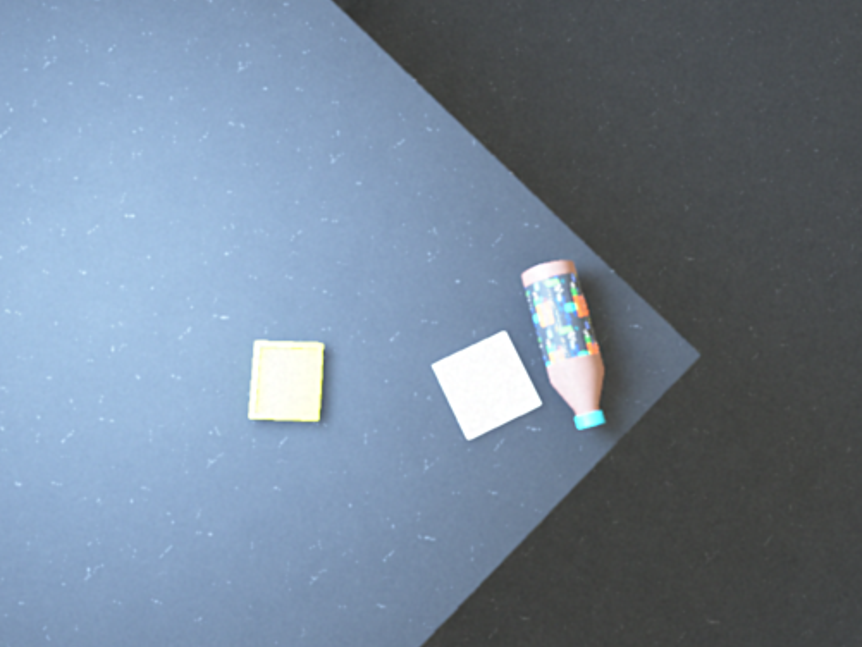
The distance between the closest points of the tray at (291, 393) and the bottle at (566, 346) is 242 mm.
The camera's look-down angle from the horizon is 79°.
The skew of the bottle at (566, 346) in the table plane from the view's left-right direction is 77°.
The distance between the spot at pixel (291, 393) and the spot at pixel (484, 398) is 220 mm.
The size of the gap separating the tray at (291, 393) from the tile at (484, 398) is 128 mm.
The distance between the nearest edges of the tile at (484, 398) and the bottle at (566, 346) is 24 mm.
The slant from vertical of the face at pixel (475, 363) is 90°.
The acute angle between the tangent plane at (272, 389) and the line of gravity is 90°.
